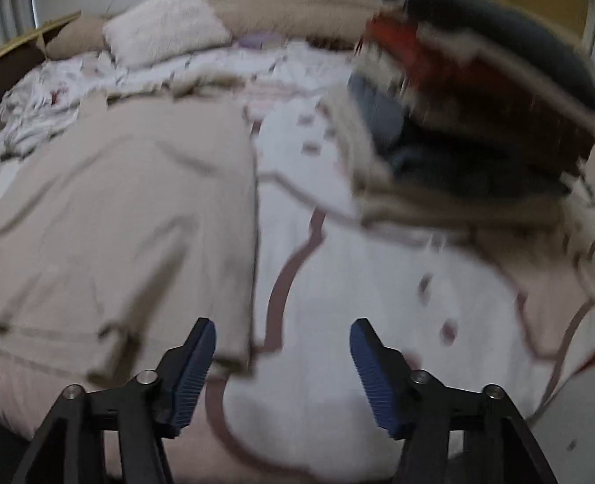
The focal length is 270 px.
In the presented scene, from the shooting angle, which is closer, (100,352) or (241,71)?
(100,352)

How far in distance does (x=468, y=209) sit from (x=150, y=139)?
1.407 feet

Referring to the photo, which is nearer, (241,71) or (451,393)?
(451,393)

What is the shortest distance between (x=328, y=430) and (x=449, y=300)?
139 mm

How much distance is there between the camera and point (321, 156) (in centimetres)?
32.6

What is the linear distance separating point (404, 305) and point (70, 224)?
1.162 feet

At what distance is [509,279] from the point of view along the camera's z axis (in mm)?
206

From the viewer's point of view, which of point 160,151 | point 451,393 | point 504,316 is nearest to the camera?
point 451,393

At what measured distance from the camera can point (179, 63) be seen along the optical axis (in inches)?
24.35

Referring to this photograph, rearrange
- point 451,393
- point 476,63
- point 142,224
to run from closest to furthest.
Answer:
1. point 451,393
2. point 476,63
3. point 142,224

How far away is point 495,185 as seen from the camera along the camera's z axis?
214 millimetres

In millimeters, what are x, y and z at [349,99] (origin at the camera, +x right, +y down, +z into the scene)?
(74, -198, 338)

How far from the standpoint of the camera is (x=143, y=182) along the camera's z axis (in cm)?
28.4

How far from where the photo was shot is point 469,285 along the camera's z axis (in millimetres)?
206

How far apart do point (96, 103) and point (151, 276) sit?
0.607 m

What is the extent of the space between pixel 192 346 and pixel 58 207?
1.105ft

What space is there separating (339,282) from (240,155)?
206 mm

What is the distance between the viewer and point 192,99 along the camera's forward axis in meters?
0.438

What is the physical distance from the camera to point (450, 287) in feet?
0.674

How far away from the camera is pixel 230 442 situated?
0.128m

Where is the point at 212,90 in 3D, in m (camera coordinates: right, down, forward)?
(-0.161, -0.299, 0.455)

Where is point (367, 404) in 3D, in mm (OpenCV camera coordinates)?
(45, 102, 147)

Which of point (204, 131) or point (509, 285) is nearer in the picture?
point (509, 285)
